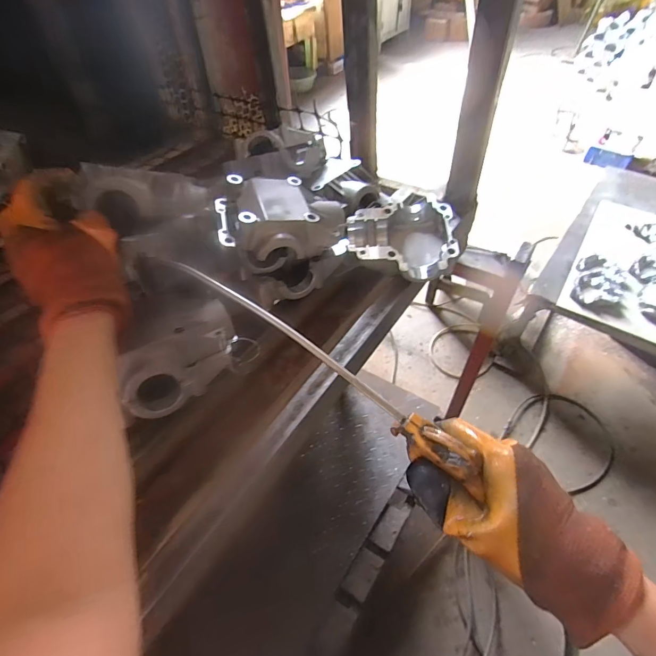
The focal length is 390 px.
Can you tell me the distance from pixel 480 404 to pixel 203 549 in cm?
118.1

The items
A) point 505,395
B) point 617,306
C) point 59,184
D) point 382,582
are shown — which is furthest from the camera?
point 505,395

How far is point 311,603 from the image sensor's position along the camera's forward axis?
1.00 m

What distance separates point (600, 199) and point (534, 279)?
70.5 centimetres

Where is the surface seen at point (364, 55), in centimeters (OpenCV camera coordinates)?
(5.6, -41.9, 60.6)

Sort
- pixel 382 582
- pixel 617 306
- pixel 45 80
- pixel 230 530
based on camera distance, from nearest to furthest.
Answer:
pixel 45 80, pixel 230 530, pixel 382 582, pixel 617 306

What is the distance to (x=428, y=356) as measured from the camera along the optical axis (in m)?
1.79

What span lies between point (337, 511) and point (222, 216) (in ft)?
3.06

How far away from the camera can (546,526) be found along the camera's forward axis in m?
0.23

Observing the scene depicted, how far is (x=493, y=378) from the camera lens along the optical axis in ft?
5.56

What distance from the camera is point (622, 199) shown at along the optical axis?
1.93m

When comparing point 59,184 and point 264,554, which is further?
point 264,554

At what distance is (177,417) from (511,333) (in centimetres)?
155.4

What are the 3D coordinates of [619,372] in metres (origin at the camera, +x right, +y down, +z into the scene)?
(1.311, 0.202, 1.771)

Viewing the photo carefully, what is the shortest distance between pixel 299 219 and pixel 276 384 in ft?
0.68

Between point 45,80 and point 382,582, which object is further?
point 382,582

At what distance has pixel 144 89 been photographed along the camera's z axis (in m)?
0.91

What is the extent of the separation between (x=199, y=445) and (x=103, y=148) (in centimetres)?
78.9

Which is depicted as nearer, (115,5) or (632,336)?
(115,5)

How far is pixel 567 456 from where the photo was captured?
1.52 metres

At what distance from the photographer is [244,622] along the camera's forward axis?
94.6 centimetres

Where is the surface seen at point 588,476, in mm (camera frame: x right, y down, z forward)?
(975, 556, 1472)

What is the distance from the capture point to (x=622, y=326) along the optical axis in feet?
4.35
